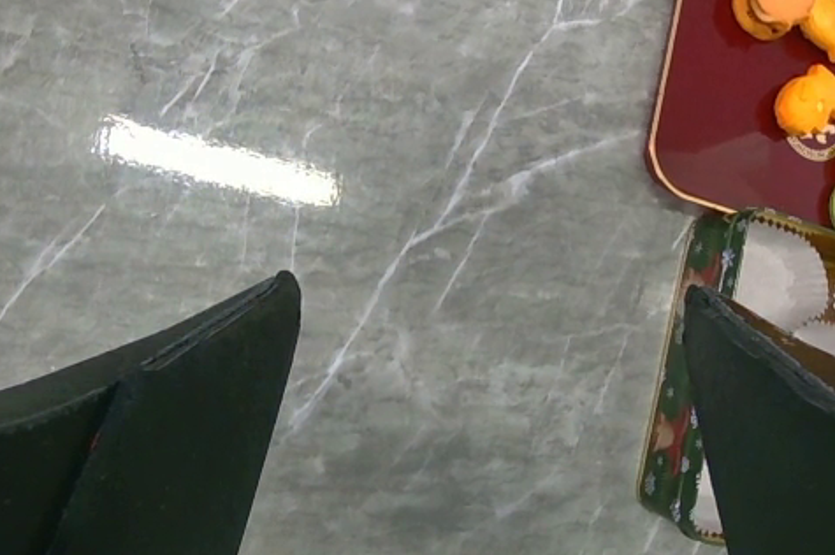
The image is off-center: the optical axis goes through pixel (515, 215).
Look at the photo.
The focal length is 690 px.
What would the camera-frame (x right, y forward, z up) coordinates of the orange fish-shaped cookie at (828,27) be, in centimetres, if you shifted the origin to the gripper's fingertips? (20.0, 27.6, 13.5)
